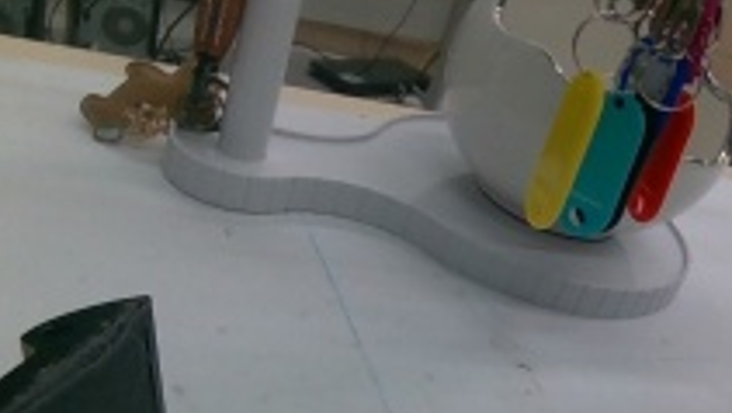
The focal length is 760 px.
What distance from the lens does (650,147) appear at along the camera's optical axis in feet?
0.774

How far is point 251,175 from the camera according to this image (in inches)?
12.05

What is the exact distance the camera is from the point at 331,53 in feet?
8.568

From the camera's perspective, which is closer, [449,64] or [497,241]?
[497,241]

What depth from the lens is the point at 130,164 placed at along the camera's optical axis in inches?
12.45

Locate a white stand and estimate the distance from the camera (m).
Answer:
(407, 213), 0.322 m

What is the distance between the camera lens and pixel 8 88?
1.138 feet

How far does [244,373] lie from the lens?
225mm

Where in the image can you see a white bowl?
(501, 64)

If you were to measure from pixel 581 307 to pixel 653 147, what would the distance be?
0.309ft

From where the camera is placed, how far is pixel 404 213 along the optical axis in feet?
1.058

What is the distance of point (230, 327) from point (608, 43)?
0.788 feet

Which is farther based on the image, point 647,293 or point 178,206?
point 647,293

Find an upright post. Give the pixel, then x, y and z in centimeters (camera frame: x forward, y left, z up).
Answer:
(279, 12), at (29.4, 3.1, 7.1)

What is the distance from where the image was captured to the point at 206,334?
23.7cm

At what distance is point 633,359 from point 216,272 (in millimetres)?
164

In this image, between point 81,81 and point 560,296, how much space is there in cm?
24.0

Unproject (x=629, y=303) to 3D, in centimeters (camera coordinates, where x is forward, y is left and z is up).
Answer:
(31.5, -11.5, -4.2)

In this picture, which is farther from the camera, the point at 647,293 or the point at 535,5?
the point at 535,5

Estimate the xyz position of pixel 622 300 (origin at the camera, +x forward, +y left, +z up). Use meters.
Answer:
(0.312, -0.111, -0.040)
